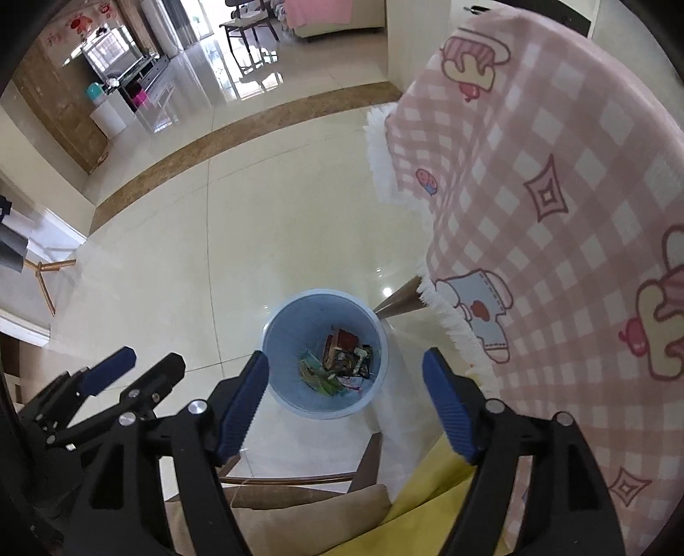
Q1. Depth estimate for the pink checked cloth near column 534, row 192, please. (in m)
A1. Approx. 0.089 metres

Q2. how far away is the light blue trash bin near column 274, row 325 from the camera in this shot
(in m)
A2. Approx. 0.495 metres

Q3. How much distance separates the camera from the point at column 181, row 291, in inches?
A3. Approx. 32.2 inches

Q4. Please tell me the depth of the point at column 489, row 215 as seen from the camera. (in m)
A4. Approx. 0.124 metres

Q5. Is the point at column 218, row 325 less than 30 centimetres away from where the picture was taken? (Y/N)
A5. N

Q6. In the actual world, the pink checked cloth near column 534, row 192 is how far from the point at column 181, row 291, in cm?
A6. Approx. 99.5 centimetres

